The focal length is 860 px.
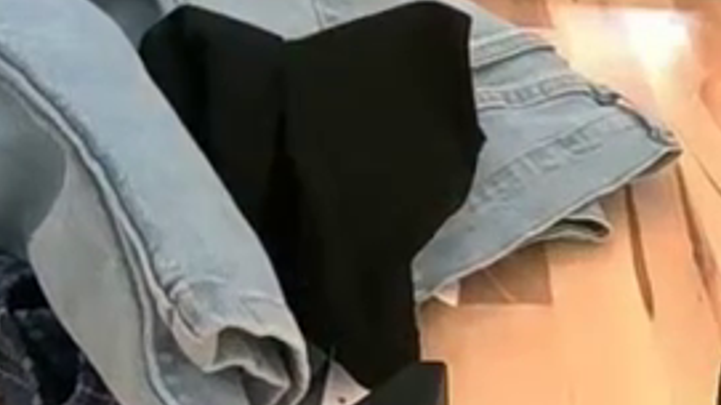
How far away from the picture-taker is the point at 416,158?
361mm

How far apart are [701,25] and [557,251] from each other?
0.292m

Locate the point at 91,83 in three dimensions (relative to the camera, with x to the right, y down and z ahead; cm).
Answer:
(-8.5, -3.7, 29.4)

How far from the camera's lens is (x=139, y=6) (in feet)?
1.194

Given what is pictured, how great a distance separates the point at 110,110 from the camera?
29.0 cm

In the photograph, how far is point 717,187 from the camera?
0.467 metres

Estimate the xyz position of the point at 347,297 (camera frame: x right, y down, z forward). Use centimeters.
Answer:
(-0.4, 3.6, 32.7)

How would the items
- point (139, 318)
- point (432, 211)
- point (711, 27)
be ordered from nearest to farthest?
point (139, 318) < point (432, 211) < point (711, 27)

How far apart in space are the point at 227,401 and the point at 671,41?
0.455m

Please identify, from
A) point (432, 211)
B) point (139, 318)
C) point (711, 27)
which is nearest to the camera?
point (139, 318)

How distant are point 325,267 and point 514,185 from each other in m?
0.128

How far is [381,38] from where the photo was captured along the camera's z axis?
13.65 inches

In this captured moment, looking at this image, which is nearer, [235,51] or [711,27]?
[235,51]

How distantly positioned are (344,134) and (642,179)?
0.710ft

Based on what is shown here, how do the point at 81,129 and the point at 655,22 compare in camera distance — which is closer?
the point at 81,129

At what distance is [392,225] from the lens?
34.9 centimetres

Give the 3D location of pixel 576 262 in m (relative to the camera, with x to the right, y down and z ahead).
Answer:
(0.108, 0.030, 0.421)

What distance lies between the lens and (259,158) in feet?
1.060

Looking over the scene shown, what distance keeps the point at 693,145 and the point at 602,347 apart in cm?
18.1

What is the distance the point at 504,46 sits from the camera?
45.0 centimetres

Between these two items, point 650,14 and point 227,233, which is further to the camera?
point 650,14

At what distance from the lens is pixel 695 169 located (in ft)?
1.579

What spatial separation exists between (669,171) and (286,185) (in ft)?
0.839
